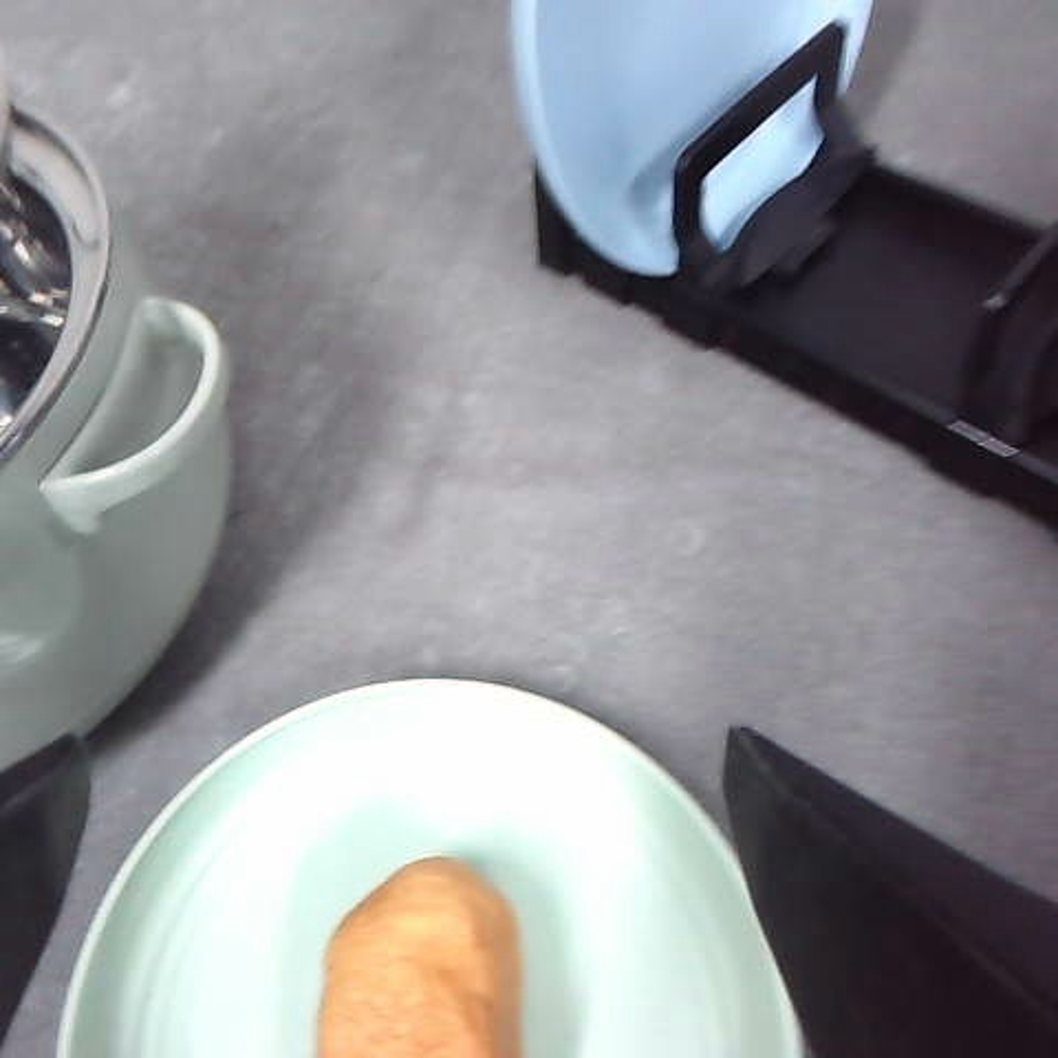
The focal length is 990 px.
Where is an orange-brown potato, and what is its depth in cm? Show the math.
Location: (424, 957)
Endpoints: (327, 957), (519, 957)
Size in pixels = 519 - 327 = 192 px
Physical size ≈ 5.1 cm
Distance = focal length · physical size / size in pixels = 990 · 5.1 / 192 = 26.3 cm
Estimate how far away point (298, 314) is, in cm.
46.7
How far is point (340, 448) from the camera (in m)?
0.419
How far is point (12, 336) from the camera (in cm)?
40.7
